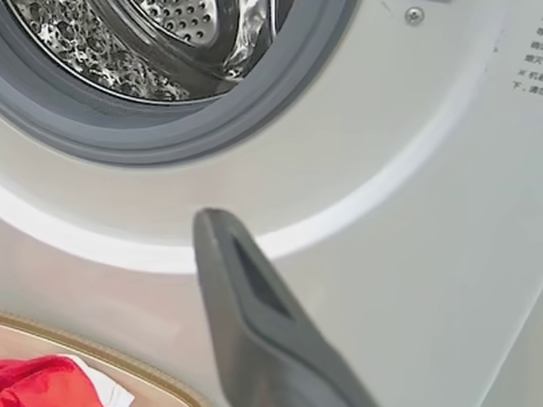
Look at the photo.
### How far off is point (483, 144) from whoever took this picture?
About 37.7 cm from the camera.

### Is point (466, 56) further away from the camera than point (34, 131)?
Nope.

### Need depth of point (476, 163) from the camera.
Maybe 38.2 cm.

### Check: point (391, 284) nearer than 20 cm to camera?
Nope.

### Depth reading at point (306, 247)?
43.4 cm from the camera.

### What distance separates point (420, 290) from the camera?
Close to 42.8 cm.

